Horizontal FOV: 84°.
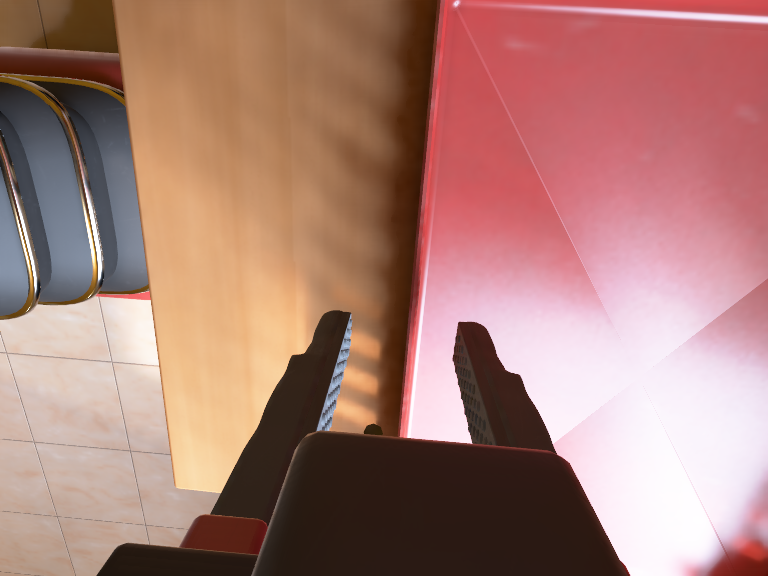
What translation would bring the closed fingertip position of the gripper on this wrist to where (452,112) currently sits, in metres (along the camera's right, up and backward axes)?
(0.022, 0.095, -0.017)

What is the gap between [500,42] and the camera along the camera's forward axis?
17.3cm

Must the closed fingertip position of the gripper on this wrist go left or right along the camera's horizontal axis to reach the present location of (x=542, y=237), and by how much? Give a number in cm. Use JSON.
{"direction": "right", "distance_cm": 6.8}

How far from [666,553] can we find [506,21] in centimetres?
32.4

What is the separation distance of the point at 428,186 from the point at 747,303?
0.183 m

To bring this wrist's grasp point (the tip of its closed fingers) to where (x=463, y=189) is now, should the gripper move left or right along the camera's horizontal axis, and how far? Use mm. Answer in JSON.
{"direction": "right", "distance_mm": 29}

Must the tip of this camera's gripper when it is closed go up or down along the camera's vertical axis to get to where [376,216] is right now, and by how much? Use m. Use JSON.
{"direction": "up", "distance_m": 0.054}

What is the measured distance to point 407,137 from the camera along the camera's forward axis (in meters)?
0.193

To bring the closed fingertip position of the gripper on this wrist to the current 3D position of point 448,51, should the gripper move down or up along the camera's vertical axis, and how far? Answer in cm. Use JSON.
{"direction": "up", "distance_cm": 11.6}

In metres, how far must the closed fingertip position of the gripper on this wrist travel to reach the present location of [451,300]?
0.057

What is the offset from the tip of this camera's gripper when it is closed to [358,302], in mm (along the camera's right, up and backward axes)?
(-21, 11, -57)

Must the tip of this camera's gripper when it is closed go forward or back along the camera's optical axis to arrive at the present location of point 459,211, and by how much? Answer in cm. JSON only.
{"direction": "forward", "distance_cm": 3.2}

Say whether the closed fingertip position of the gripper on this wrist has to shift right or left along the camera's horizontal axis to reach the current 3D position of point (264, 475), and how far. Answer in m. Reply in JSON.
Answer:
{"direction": "left", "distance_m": 0.031}

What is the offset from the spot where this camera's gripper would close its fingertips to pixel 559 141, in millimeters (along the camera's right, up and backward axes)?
(69, 83, -19)

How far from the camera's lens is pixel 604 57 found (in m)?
0.173

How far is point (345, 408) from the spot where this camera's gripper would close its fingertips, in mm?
102

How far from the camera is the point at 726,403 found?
9.03 inches

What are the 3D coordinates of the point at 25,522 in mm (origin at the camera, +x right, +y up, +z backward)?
(-1207, -790, -1429)

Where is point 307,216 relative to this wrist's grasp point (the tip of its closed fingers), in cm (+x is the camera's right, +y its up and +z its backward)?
(-4.5, 5.4, -4.2)

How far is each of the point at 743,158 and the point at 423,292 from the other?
15.1 centimetres
